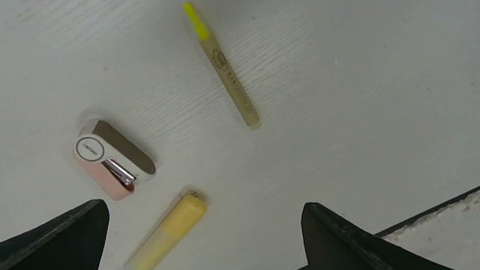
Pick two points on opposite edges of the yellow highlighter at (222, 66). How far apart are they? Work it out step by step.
Real span ≈ 10.6 cm
Edges: (185, 3), (257, 127)
Span in pixels = √((257 − 185)² + (127 − 3)²) = 143 px
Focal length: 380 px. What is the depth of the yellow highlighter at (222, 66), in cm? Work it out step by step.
Distance from the camera = focal length × real span / span in pixels = 380 × 10.6 / 143 = 28.2 cm
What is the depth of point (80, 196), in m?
0.330
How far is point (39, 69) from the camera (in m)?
0.273
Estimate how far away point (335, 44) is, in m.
0.276
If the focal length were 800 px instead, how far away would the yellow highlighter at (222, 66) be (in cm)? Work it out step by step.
Distance from the camera = focal length × real span / span in pixels = 800 × 10.6 / 143 = 59.3 cm
